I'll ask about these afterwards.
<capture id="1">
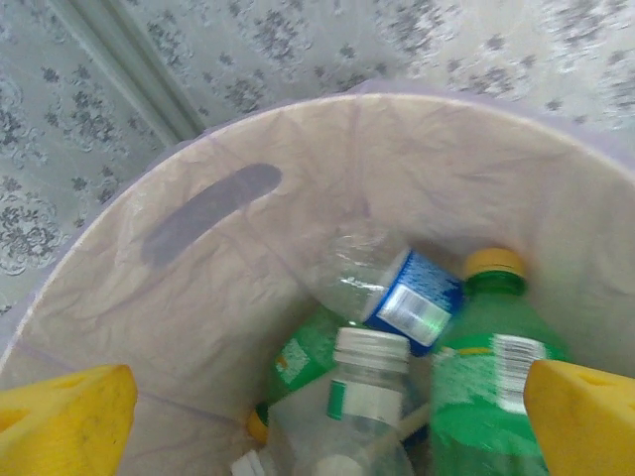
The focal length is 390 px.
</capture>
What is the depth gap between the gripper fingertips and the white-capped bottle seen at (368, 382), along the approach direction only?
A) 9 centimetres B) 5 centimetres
A
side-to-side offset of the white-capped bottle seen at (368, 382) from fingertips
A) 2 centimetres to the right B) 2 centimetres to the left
A
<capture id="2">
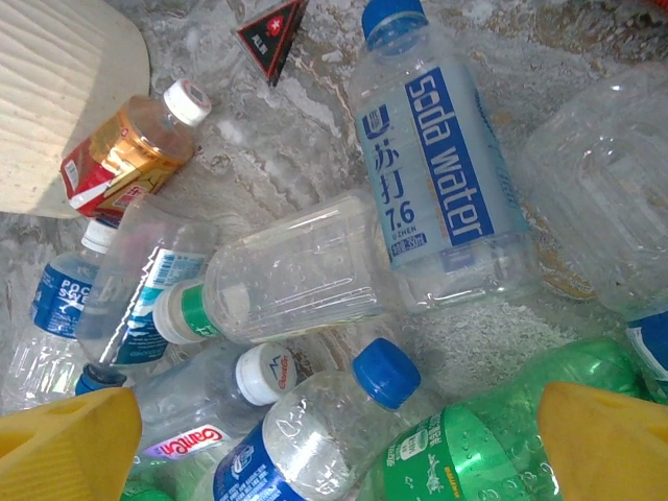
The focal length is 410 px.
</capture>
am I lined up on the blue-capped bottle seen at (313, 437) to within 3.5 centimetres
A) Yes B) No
B
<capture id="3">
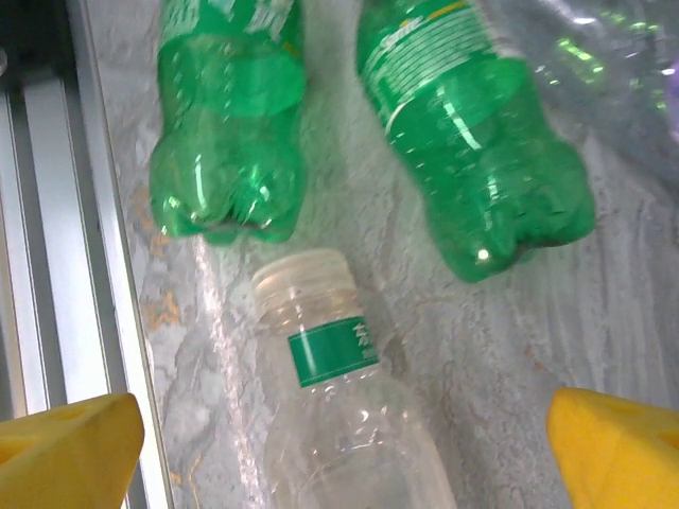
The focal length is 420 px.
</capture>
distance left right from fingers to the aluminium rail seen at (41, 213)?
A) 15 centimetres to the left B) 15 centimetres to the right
A
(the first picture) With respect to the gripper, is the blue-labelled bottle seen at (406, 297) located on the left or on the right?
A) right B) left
A
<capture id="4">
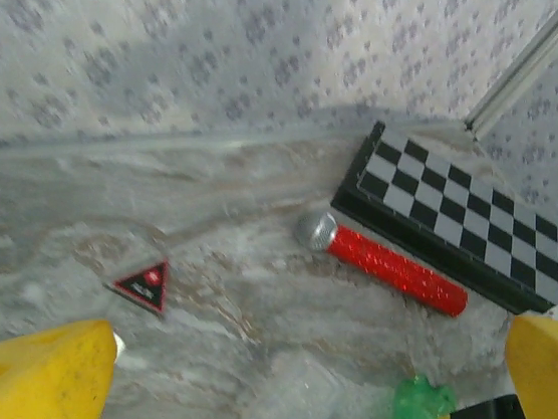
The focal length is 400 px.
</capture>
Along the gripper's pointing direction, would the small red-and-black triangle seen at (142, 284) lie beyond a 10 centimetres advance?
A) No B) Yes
B
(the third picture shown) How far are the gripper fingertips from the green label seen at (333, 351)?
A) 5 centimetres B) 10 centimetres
A
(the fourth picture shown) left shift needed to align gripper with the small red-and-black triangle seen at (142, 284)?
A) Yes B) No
A
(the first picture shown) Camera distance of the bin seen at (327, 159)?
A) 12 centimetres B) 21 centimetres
B
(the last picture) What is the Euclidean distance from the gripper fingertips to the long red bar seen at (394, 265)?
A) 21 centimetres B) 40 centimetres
B
